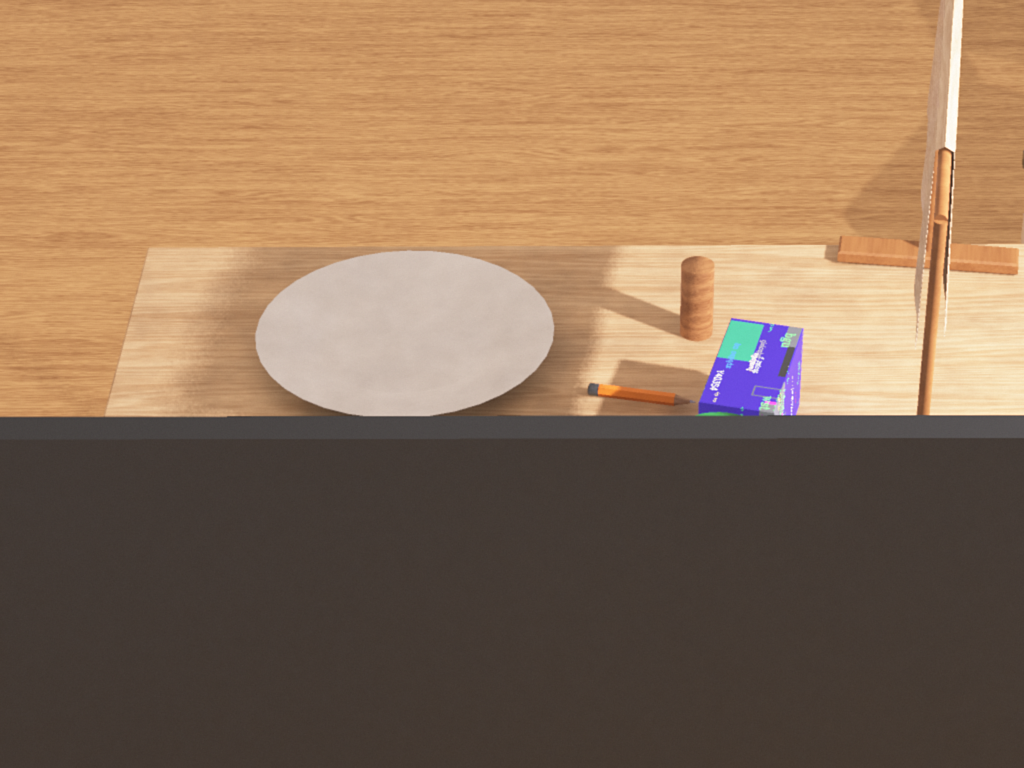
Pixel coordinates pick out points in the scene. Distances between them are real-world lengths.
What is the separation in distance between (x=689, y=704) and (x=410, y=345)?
0.835 meters

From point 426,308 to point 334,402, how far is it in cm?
17.2

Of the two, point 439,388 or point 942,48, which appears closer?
point 942,48

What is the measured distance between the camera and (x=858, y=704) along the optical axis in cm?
139.9

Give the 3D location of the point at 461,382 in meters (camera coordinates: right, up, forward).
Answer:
(-0.042, 0.001, 2.138)

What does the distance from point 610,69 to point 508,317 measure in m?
2.415

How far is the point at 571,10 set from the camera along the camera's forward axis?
4.757 metres

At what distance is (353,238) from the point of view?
4.112m

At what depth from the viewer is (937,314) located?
1.676 meters

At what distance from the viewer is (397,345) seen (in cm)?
218.9

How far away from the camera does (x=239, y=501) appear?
1328 mm

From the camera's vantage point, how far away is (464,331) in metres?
2.204

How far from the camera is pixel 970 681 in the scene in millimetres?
1387

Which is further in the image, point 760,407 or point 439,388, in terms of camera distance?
point 439,388

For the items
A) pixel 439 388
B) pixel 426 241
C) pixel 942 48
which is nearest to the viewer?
pixel 942 48

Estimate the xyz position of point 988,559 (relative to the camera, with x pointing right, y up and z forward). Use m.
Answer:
(0.251, -0.092, 1.338)

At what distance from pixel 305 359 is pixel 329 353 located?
0.082ft
